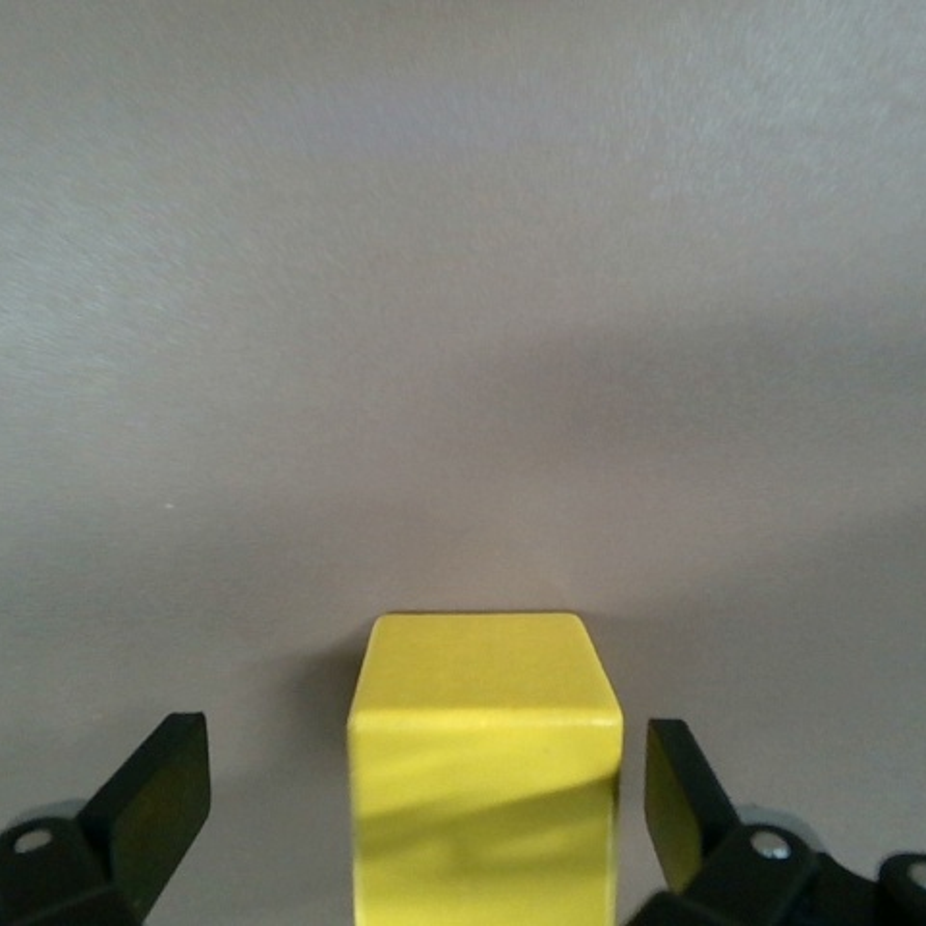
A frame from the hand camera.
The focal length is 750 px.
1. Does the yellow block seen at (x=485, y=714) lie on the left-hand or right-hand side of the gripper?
Right.
